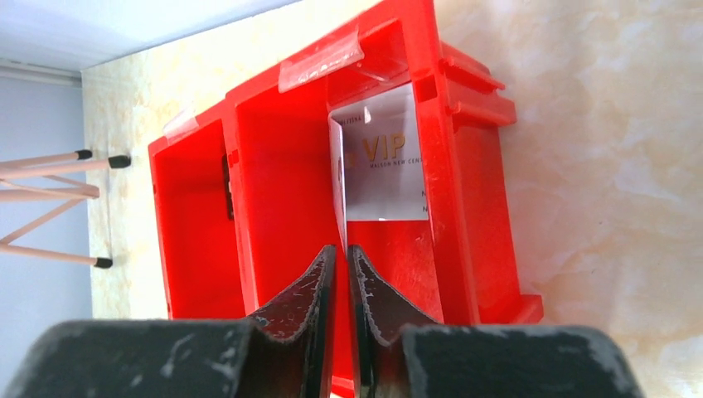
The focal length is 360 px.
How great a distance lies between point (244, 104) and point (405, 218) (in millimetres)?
100

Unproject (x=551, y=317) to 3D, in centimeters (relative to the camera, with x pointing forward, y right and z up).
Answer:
(16.2, 9.1, -5.3)

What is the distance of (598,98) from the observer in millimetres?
145

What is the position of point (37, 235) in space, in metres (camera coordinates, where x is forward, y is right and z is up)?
(0.750, -0.665, -0.071)

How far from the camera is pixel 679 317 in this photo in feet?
0.437

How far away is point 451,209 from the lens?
11.0 centimetres

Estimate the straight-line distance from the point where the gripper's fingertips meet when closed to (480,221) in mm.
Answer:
57

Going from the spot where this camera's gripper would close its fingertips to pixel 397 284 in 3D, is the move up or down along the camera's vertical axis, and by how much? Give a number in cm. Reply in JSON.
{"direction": "down", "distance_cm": 2.9}

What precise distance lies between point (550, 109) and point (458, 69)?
0.068 metres

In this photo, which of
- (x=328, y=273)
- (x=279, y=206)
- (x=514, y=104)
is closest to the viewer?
(x=328, y=273)

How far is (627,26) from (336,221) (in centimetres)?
16.4

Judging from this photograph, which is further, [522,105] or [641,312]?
[522,105]

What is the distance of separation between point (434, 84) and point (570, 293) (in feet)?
0.375

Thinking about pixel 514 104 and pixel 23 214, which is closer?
pixel 514 104

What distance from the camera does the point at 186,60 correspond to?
39.1 cm

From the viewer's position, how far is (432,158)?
11.3 cm

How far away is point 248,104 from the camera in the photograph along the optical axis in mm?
180

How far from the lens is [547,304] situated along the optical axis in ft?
0.534

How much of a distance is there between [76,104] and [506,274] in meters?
0.924

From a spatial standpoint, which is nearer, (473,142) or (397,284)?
(473,142)

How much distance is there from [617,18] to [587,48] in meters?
0.013

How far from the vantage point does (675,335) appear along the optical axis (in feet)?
0.440

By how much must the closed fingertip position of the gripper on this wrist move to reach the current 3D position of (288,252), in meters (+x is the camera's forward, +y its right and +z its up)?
(0.047, -0.031, -0.007)

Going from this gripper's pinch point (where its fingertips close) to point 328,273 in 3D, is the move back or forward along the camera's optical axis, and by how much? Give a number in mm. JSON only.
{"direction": "back", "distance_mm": 41}

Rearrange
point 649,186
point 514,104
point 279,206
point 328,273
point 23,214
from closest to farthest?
point 328,273 → point 649,186 → point 514,104 → point 279,206 → point 23,214

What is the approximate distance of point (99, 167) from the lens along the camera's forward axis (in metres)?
0.531

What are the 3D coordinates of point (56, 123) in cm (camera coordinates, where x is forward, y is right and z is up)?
(74.2, -61.8, 16.4)
